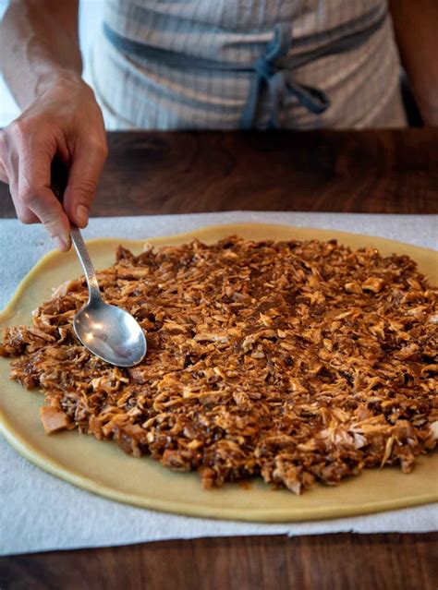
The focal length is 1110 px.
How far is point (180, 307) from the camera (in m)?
0.817
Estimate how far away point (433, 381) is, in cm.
75.6
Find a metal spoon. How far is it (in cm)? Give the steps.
Position in the image: (105, 319)
Endpoints: (72, 225), (126, 366)
Apparent size = √((126 - 72)² + (366 - 225)²) = 151 px
Real size ≈ 10.8 cm
Depth = focal length · real size / apparent size = 1110 · 10.8 / 151 = 79.4 cm
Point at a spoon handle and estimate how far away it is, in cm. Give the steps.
Position in the image: (85, 263)
Endpoints: (72, 223), (99, 300)
Apparent size = √((99 - 72)² + (300 - 223)²) = 82 px
Real size ≈ 5.9 cm
Depth = focal length · real size / apparent size = 1110 · 5.9 / 82 = 79.9 cm
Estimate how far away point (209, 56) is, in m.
1.013
